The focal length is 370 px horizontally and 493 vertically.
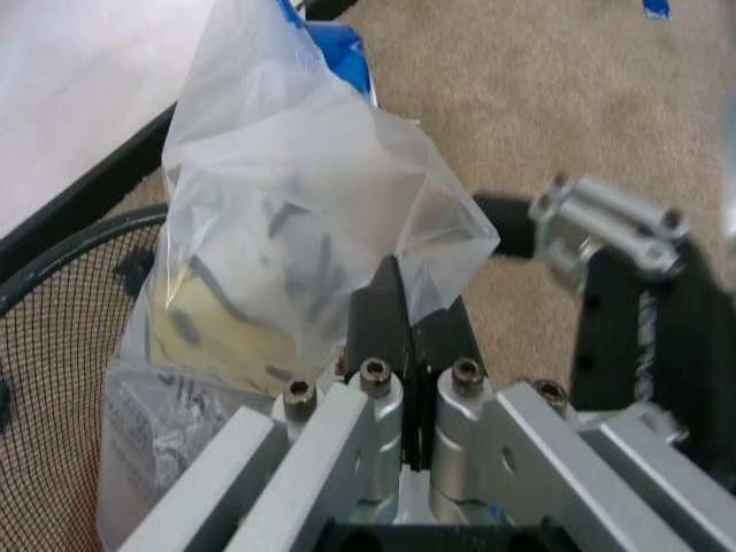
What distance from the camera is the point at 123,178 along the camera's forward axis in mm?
471

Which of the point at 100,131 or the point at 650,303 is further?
the point at 100,131

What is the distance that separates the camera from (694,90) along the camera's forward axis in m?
0.621

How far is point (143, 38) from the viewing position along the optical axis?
1.346ft

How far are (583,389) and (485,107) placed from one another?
52.7 centimetres

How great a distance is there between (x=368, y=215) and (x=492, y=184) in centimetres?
44.5

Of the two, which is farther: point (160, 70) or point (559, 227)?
point (160, 70)

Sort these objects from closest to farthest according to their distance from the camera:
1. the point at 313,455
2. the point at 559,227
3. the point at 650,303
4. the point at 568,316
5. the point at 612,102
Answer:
the point at 313,455
the point at 650,303
the point at 559,227
the point at 568,316
the point at 612,102

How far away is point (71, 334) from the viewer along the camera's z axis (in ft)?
1.412

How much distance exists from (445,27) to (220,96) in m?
0.577

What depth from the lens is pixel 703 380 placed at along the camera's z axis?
10.8cm

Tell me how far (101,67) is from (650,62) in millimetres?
815

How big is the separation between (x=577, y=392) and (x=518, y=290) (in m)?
0.379

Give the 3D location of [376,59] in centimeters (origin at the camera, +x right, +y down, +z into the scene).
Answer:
(1.7, -26.4, 60.1)

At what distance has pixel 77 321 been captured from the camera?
43.5cm

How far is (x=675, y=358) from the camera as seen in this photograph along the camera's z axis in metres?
0.117

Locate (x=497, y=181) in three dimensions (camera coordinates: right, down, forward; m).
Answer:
(0.190, -0.106, 0.541)

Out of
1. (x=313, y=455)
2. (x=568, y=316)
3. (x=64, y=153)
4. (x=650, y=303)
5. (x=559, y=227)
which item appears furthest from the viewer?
(x=568, y=316)

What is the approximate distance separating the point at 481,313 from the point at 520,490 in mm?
412

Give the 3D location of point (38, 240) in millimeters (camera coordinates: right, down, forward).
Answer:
(-382, -33, 431)

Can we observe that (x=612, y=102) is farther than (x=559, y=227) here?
Yes

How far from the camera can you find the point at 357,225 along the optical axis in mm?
142

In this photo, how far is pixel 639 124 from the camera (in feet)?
1.933
